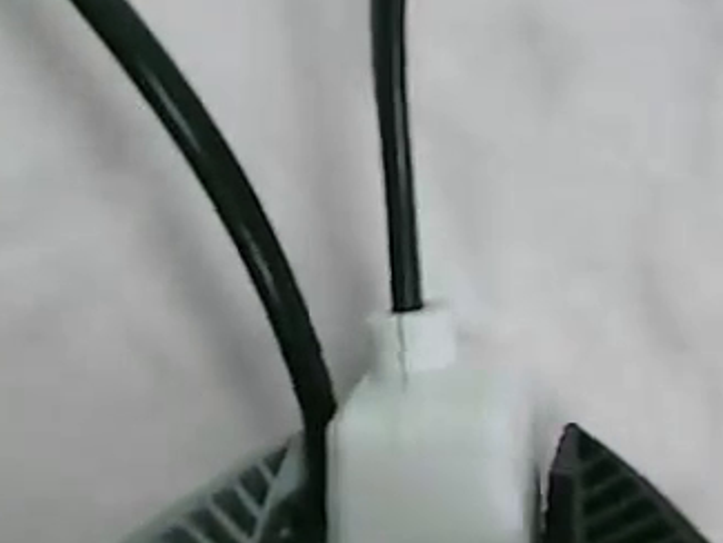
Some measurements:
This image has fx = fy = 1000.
> What's the depth of the surface at (x=606, y=41) in this frame, in millimetres?
It's about 121mm away.
> how far is the surface at (x=543, y=14) from the surface at (x=190, y=147) in real life
Report lengths in millimetres.
About 45mm apart.
> what's the real distance the surface at (x=448, y=79) to the surface at (x=606, y=41)
Report lengths in millimetres.
19mm or so.
> What is the depth value of the surface at (x=452, y=174), in millimetres?
Somewhere near 125mm.
> please estimate depth for the surface at (x=190, y=147)
Report lengths in millimetres.
Roughly 115mm from the viewpoint.
> The surface at (x=448, y=79): more than 200mm from the lens or not?
No
